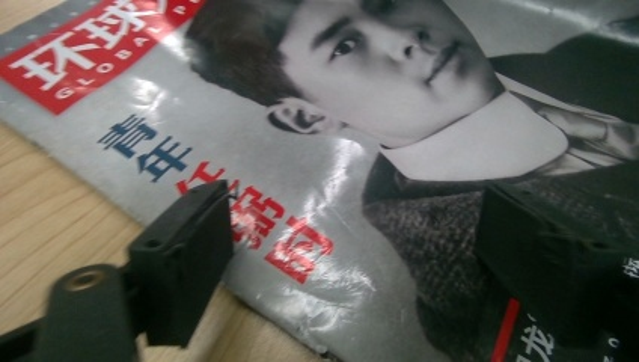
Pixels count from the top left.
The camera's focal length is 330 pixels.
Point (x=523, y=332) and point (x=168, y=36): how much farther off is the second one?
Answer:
2.5 inches.
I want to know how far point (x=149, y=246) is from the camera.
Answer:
It's roughly 2.4 inches from the lens.
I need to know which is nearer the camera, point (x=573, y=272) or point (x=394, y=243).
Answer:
I'd say point (x=573, y=272).
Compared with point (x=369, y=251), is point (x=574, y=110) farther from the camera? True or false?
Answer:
true
